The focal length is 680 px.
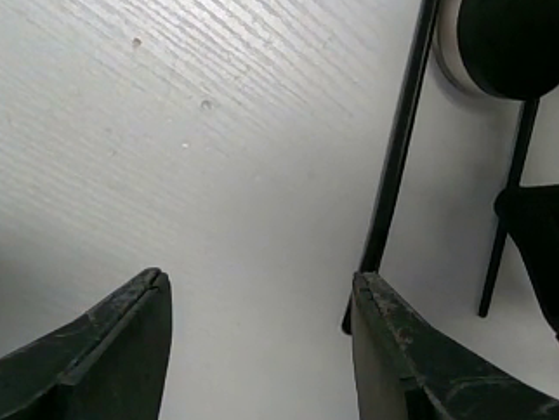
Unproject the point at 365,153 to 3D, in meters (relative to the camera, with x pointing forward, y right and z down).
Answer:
(0.293, 0.037, -0.024)

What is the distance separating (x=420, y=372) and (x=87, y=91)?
7.36 inches

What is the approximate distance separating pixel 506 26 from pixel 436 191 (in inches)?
3.09

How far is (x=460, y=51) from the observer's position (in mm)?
275

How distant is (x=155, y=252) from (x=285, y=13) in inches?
4.16

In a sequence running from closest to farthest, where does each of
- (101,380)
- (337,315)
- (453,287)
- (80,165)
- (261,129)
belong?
1. (101,380)
2. (80,165)
3. (261,129)
4. (337,315)
5. (453,287)

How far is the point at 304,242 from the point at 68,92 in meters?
0.113

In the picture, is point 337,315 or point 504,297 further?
point 504,297

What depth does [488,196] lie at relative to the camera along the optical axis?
325 mm

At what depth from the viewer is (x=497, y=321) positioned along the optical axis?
34.6 centimetres

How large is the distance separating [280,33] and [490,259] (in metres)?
0.155

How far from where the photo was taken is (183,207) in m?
0.265

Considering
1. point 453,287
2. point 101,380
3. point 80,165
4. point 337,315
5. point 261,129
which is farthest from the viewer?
point 453,287

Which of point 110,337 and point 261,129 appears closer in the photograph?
point 110,337

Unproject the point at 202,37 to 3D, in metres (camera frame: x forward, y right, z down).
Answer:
(0.254, -0.029, -0.064)

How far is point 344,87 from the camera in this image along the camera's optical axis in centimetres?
28.2

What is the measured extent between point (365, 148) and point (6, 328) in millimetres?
159

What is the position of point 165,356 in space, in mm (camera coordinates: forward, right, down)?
(145, -24, 31)

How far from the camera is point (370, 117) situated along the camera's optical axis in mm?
290

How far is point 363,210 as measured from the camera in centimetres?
29.8

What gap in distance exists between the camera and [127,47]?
9.59 inches

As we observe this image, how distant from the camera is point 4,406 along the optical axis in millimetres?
74

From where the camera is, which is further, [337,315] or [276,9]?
[337,315]
